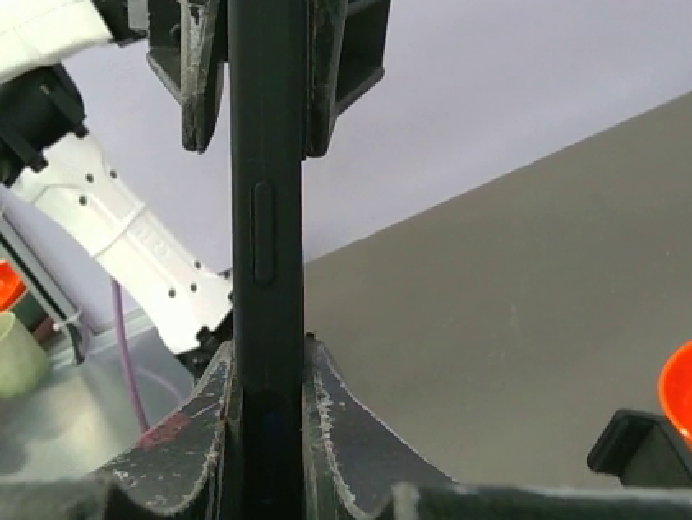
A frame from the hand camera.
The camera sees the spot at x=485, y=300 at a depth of 67.6cm.
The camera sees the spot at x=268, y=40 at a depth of 10.2cm.
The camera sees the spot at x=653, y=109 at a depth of 85.0cm.
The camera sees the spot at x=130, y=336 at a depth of 86.1cm.
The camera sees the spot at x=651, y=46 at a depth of 84.9cm.
